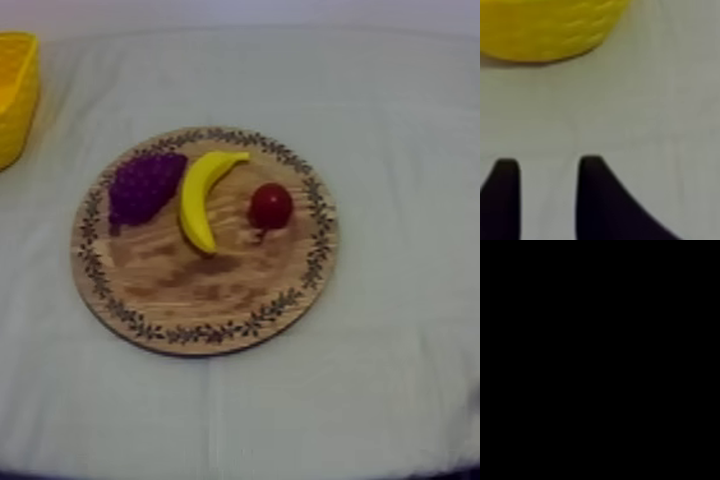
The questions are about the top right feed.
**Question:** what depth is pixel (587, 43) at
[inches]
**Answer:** Around 16.3 inches

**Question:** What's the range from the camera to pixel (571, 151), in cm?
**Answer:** Around 39.8 centimeters

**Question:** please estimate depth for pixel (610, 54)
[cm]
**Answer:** Around 43.9 centimeters

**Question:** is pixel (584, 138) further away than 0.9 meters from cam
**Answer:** No

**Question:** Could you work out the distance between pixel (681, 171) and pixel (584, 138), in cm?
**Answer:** Around 8.3 centimeters

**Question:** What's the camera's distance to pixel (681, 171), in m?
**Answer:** Around 0.389 meters

